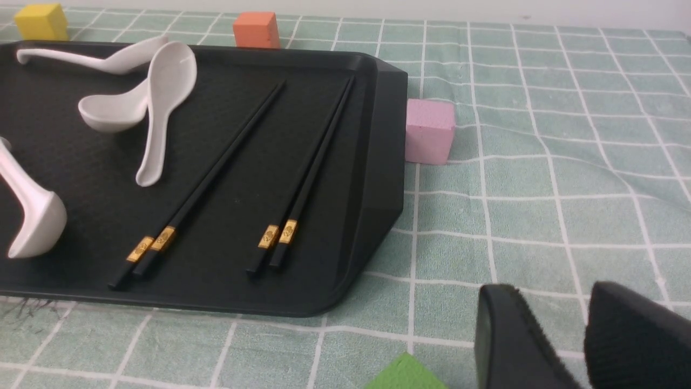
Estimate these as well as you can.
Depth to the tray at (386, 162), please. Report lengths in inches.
12.9
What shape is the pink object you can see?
The pink object is shaped like a block.
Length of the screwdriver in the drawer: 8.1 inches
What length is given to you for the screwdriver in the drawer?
The screwdriver in the drawer is 8.1 inches long.
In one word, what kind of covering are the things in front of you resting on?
Tablecloth
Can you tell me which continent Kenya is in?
Kenya is in Africa.
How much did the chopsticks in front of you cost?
Can't tell from a photo.
